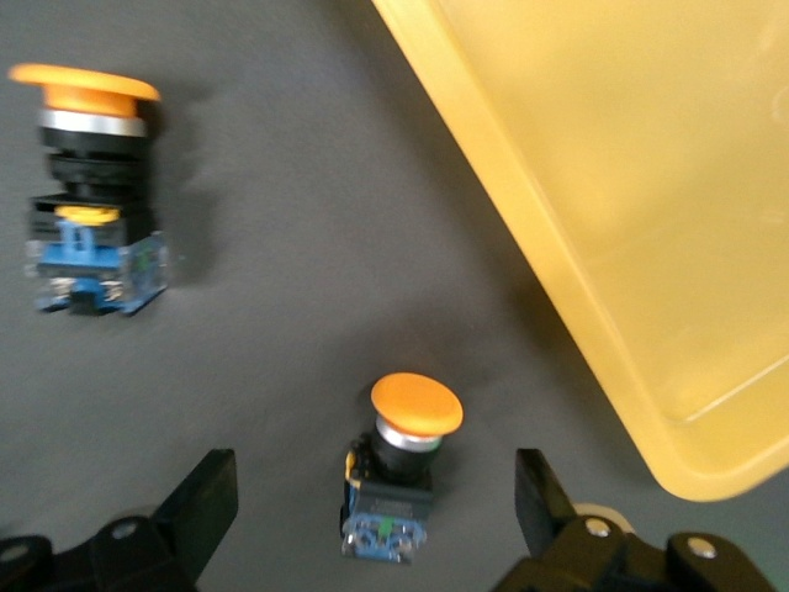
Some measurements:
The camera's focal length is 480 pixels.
Q: Let me know whether the yellow button at (414, 403) exceeds 0.7 inches in width. (Y/N)
A: Y.
Q: Roughly how far is the yellow-capped button at (72, 89) from the yellow button at (414, 403) in the actual scene? Round it.
A: About 6 inches.
Q: Of the two, the yellow button at (414, 403) and the yellow-capped button at (72, 89), which is closest to the camera?
A: The yellow-capped button.
